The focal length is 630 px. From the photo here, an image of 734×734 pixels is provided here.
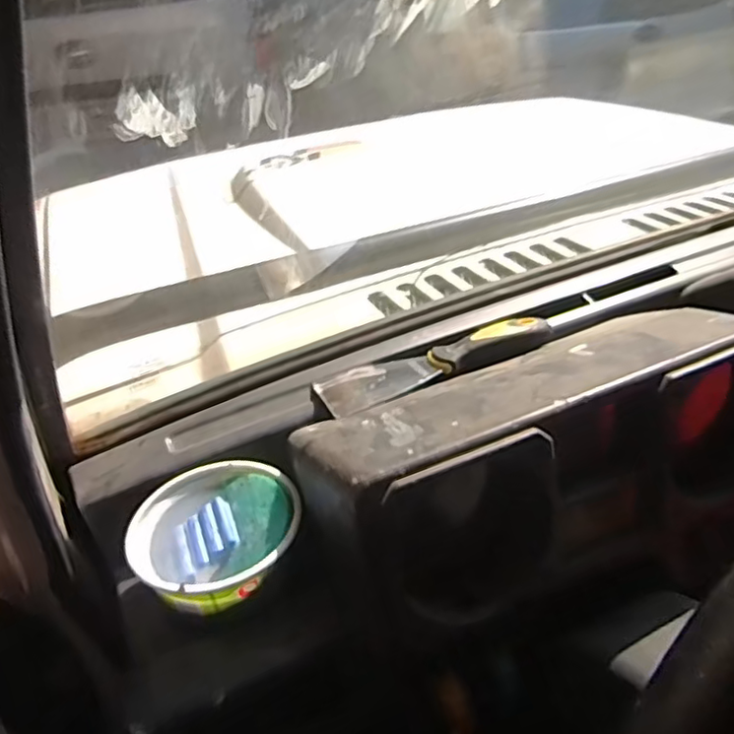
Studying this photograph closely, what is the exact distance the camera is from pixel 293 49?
0.770 feet

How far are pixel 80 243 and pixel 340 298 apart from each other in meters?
0.643

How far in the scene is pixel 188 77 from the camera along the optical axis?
22.1cm

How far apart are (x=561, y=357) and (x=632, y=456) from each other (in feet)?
0.292

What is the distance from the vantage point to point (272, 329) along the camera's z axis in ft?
2.404

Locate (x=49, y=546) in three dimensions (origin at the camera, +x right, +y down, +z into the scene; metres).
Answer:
(-0.219, 0.124, 0.428)

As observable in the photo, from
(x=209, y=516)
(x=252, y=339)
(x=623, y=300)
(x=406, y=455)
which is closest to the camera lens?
(x=406, y=455)

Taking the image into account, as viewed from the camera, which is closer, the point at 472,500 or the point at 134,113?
the point at 134,113

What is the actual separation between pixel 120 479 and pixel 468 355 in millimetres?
283

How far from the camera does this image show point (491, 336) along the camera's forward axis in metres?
0.523

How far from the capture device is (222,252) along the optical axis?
37.56 inches

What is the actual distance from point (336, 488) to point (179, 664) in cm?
16.7

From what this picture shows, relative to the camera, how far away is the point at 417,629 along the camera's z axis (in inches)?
14.88

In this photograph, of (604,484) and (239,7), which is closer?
(239,7)

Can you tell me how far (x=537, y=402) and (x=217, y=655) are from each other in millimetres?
263

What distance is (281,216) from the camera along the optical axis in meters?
0.988

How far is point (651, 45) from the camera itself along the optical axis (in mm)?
608

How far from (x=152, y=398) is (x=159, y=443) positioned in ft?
0.664

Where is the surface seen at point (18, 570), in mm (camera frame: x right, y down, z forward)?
(-252, 148, 448)

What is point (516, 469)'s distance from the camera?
14.88 inches

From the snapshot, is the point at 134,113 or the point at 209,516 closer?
the point at 134,113

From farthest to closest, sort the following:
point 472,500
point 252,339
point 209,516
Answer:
point 252,339
point 209,516
point 472,500

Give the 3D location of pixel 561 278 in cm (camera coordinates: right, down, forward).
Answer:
(19.5, -8.9, 63.4)
